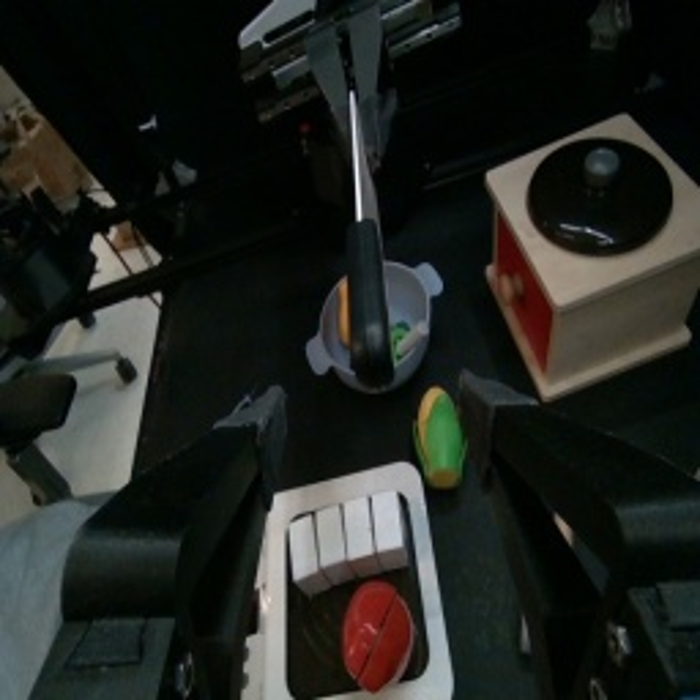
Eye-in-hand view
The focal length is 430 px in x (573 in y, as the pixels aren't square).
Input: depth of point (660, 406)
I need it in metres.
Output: I'd estimate 0.398 m.
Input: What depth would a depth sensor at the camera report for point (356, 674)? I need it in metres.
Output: 0.286 m.
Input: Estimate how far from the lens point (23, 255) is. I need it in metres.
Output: The camera is 0.633 m from point (23, 255).
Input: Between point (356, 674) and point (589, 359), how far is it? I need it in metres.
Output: About 0.298 m apart.
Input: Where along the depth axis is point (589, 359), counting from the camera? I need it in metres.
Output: The camera is 0.407 m from point (589, 359).
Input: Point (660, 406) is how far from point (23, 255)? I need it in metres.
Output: approx 0.826 m
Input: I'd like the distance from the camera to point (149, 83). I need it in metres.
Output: Approximately 0.677 m.
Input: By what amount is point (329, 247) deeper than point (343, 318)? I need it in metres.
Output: 0.131 m more distance.
